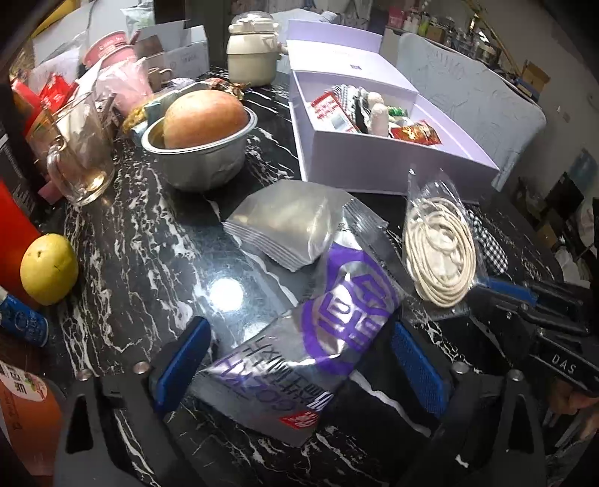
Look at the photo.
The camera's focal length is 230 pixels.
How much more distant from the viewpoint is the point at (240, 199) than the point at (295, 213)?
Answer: approximately 5.8 cm
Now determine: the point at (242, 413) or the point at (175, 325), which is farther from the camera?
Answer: the point at (175, 325)
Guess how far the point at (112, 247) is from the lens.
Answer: approximately 14.5 cm
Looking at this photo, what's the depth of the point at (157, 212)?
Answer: approximately 16.8 cm
